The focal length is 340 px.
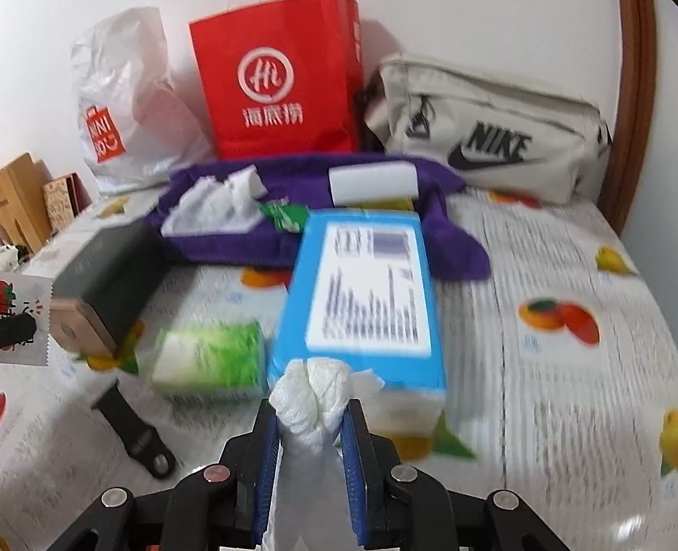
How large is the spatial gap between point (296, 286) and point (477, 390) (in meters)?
0.136

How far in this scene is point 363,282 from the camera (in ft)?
0.652

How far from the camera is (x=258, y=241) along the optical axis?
289 mm

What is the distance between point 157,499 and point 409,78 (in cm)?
49.0

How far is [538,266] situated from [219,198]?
36.0 centimetres

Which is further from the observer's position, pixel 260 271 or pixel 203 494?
pixel 260 271

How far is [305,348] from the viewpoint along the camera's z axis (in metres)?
0.163

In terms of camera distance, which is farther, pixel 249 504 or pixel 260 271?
pixel 260 271

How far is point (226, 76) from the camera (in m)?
0.425

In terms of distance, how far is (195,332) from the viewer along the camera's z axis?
8.58 inches

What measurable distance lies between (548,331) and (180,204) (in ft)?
1.339

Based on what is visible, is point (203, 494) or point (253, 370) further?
point (253, 370)

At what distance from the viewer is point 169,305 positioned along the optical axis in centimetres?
27.9

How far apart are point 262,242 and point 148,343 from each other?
13.1 centimetres

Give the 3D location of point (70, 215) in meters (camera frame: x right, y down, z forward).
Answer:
(-0.746, -0.204, 0.722)

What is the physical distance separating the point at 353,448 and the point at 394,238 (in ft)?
0.548

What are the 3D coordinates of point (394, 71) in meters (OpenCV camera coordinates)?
(0.081, -0.285, 0.402)

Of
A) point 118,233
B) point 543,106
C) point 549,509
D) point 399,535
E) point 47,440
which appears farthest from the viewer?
point 543,106

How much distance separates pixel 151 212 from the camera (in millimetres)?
361

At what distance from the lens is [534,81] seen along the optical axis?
37.2 centimetres

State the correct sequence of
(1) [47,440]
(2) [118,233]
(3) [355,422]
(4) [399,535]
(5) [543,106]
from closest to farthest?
(4) [399,535] < (3) [355,422] < (1) [47,440] < (2) [118,233] < (5) [543,106]

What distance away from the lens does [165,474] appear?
0.156m

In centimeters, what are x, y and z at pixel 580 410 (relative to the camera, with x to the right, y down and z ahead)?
(17.5, 8.6, 17.9)
